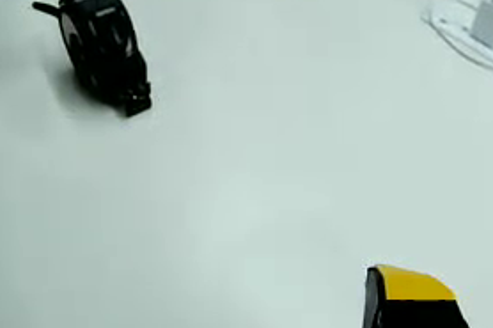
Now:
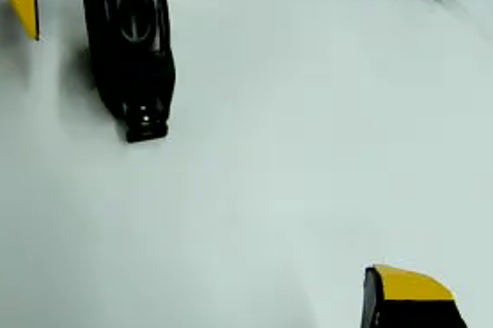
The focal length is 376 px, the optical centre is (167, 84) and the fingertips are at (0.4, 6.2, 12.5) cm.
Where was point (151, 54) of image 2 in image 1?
[125, 53]
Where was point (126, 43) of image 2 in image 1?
[112, 47]
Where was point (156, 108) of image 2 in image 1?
[139, 89]
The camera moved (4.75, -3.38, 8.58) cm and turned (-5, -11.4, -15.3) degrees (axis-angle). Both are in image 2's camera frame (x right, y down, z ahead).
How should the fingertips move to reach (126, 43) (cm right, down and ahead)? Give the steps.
Same point in image 1: (112, 47)
Lens distortion: small
Without the rotation = (112, 47) rotated by (5, 11.4, 15.3) degrees = (202, 11)
Disparity in x = 202 − 126 = 76 px
Pixels from centre = 202 − 167 = 35 px
Depth = (focal length × move right − pixels from centre × move ahead) ÷ disparity = (376 × 4.75 − 35 × 8.58) ÷ 76 = (1786 − 300.3) ÷ 76 = 1485.7 ÷ 76 = 19.5 cm
Right of the camera = (x − centre x) × depth ÷ focal length = (126 − 167) × 19.5 ÷ 376 = -2.1 cm
Down from the camera = (y − centre y) × depth ÷ focal length = (43 − 84) × 19.5 ÷ 376 = -2.1 cm
Offset = (right, down, depth) − fingertips = (-2.1, -2.1, 19.5) − (0.4, 6.2, 12.5) = (-2.5, -8.3, 7.0) cm
Between the fingers? no
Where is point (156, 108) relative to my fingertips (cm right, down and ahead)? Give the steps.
Same point in image 1: (139, 89)
Lens distortion: small
Without the rotation = (139, 89) rotated by (5, 11.4, 15.3) degrees = (217, 59)
Disparity in x = 217 − 156 = 61 px
Pixels from centre = 217 − 167 = 50 px
Depth = (focal length × move right − pixels from centre × move ahead) ÷ disparity = (376 × 4.75 − 50 × 8.58) ÷ 61 = (1786 − 429) ÷ 61 = 1357 ÷ 61 = 22.2 cm
Right of the camera = (x − centre x) × depth ÷ focal length = (156 − 167) × 22.2 ÷ 376 = -0.6 cm
Down from the camera = (y − centre y) × depth ÷ focal length = (108 − 84) × 22.2 ÷ 376 = 1.4 cm
Offset = (right, down, depth) − fingertips = (-0.6, 1.4, 22.2) − (0.4, 6.2, 12.5) = (-1.0, -4.8, 9.7) cm
Between the fingers? no
